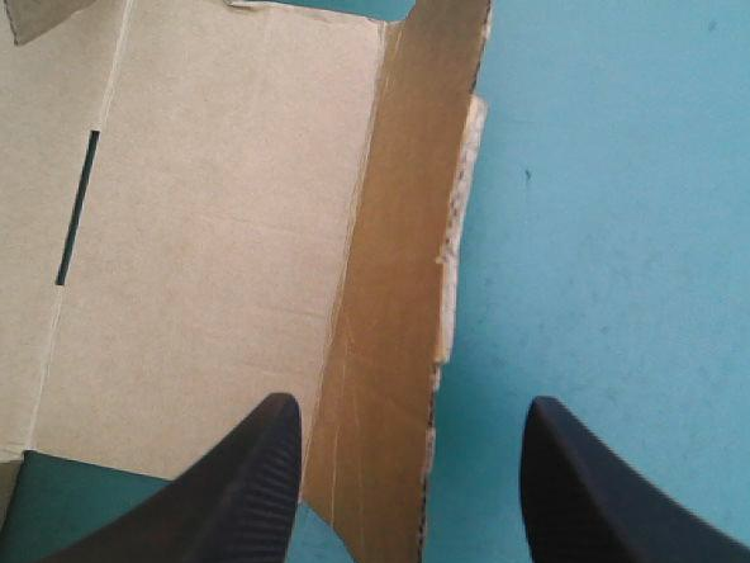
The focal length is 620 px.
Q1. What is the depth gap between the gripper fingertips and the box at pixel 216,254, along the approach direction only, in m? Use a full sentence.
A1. Ignoring sideways offset, the box at pixel 216,254 is ahead of the fingertips along the approach axis by 0.122 metres.

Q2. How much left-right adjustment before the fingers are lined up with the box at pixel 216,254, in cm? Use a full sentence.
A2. For the fingers to line up with the box at pixel 216,254, the hand should shift 7.3 centimetres left.

